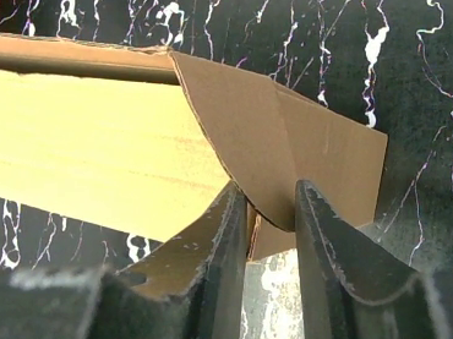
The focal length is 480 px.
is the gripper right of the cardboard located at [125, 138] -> yes
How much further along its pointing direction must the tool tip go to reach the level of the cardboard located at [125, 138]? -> 3.7 cm ahead.
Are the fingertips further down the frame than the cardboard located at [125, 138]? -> Yes.
